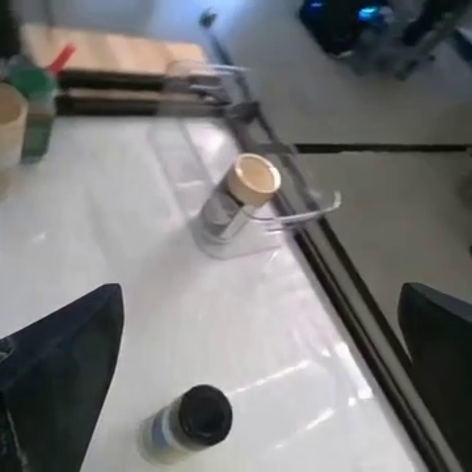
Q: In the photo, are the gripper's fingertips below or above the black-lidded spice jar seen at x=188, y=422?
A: Above.
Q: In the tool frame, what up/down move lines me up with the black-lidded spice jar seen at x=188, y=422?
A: 18.4cm down.
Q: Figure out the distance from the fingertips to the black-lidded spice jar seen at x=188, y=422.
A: Approximately 24.0cm.
